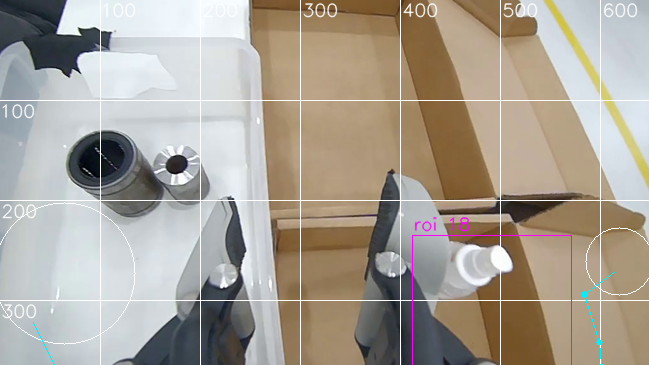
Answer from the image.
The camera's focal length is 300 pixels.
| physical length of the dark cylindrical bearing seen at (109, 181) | 8 centimetres. |
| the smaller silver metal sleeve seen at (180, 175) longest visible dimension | 6 centimetres. |
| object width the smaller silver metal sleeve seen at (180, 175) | 4 centimetres. |
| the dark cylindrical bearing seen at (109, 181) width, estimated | 5 centimetres. |
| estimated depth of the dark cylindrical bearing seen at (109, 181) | 22 centimetres. |
